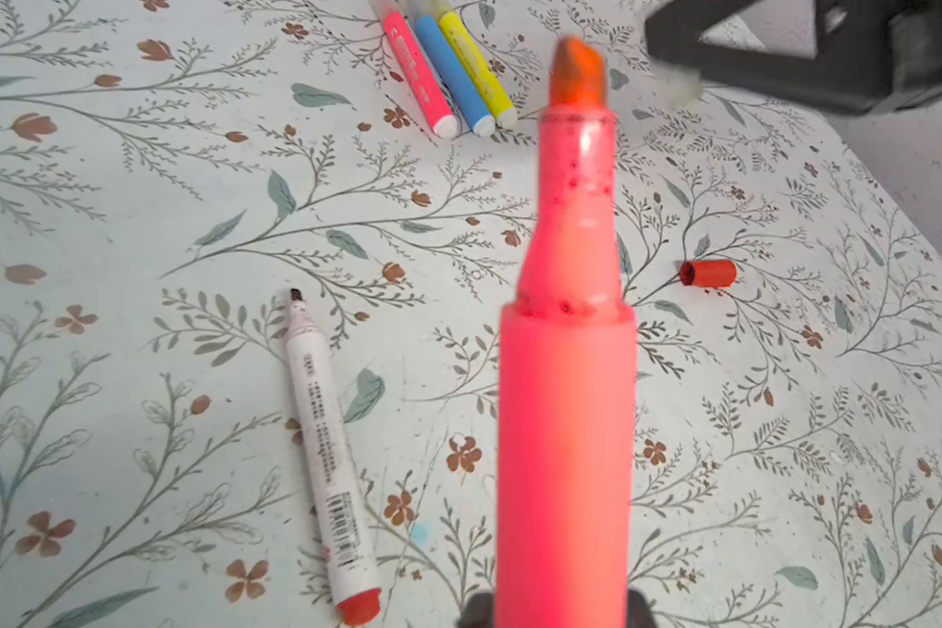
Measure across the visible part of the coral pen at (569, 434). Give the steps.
Physical size ≈ 1.4 cm
Opposite edges: (499, 433), (632, 436)
Size in the image = √((632 − 499)² + (436 − 433)²) = 133 px
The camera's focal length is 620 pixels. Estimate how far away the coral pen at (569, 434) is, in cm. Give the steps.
Depth = focal length × physical size / size in the image = 620 × 1.4 / 133 = 6.5 cm
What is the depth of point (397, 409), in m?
0.28
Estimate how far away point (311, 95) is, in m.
0.36
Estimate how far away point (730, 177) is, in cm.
51.8
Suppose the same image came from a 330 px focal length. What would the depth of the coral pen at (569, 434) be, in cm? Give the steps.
Depth = focal length × physical size / size in the image = 330 × 1.4 / 133 = 3.5 cm
